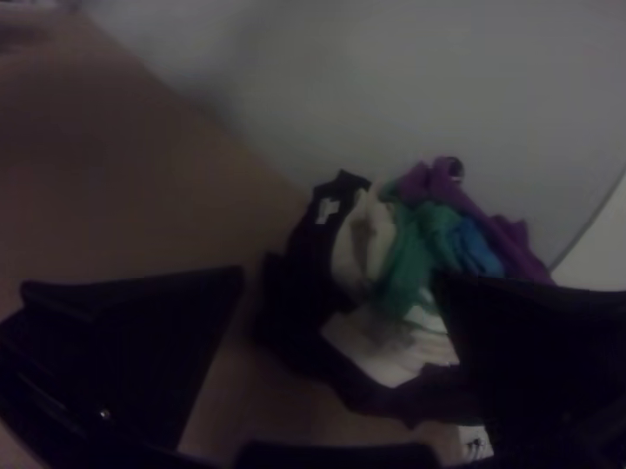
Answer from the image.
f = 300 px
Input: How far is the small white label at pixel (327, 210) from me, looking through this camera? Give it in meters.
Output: I'd estimate 0.317 meters.
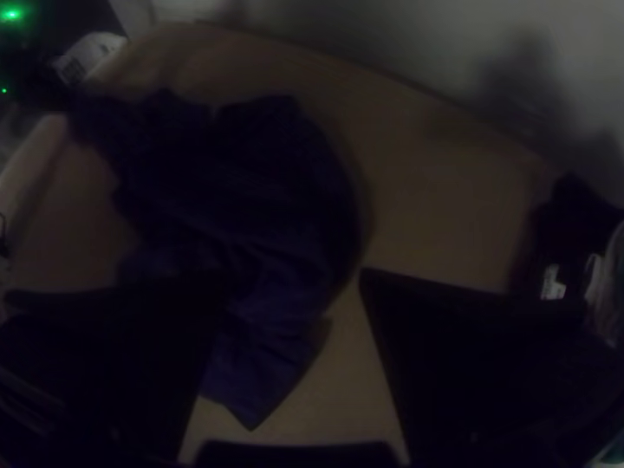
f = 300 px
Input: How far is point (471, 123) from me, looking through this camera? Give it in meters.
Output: I'd estimate 0.353 meters.
